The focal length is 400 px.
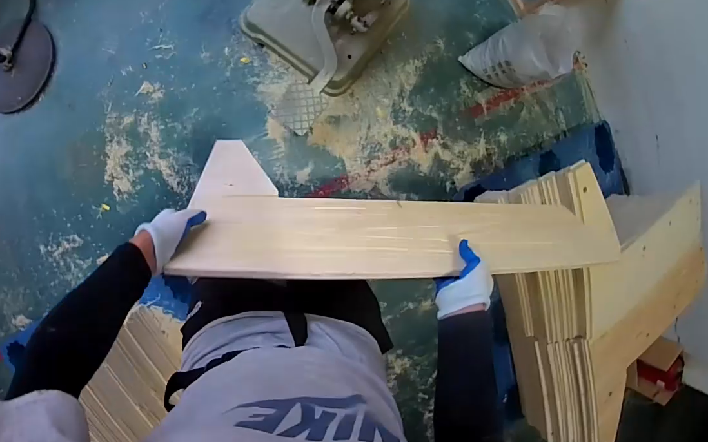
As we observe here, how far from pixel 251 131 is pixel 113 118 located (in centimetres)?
51.8

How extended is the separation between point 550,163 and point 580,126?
0.345 metres

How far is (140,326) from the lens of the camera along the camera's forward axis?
3.482 ft

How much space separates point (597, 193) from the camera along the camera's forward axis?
0.943m

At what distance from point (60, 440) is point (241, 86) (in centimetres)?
130.3

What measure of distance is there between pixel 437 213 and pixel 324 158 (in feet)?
2.524

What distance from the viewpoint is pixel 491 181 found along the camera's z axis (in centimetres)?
146.9

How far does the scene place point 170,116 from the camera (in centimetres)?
125.1

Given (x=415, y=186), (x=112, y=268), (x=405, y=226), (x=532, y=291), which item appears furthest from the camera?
(x=415, y=186)

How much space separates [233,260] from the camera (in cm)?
51.6

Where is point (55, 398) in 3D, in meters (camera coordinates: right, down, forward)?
(-0.237, 0.155, 0.233)

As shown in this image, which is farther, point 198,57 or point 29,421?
point 198,57

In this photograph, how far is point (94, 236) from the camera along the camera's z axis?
3.996 ft

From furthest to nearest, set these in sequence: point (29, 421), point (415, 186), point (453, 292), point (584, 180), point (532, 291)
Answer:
point (415, 186)
point (532, 291)
point (584, 180)
point (453, 292)
point (29, 421)

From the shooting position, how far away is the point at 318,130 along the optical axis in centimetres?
138.8

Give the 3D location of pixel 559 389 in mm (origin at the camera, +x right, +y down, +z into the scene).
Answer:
(786, 614, 1220)

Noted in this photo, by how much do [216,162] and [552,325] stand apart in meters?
1.145

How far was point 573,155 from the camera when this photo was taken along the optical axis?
5.167 feet

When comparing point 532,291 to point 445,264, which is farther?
point 532,291

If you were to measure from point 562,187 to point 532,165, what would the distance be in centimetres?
56.8

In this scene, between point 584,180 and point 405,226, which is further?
point 584,180

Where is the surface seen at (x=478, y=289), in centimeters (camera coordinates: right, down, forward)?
(17.5, 9.5, 52.5)

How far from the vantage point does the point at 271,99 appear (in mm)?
1326
